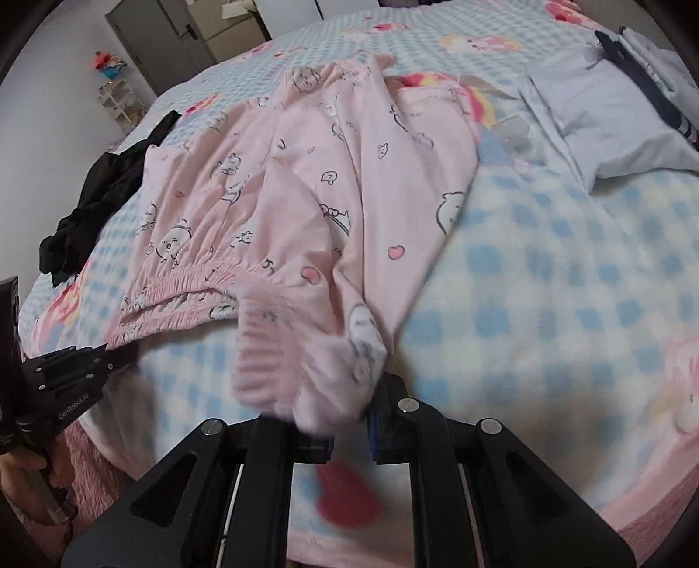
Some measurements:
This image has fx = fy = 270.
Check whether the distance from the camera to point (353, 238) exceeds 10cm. yes
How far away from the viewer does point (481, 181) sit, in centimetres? roughly 12.9cm
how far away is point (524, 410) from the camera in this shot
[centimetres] roughly 8.4cm
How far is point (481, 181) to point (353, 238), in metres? roughly 0.080m
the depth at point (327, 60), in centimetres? roughly 37.3cm
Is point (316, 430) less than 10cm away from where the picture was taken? yes
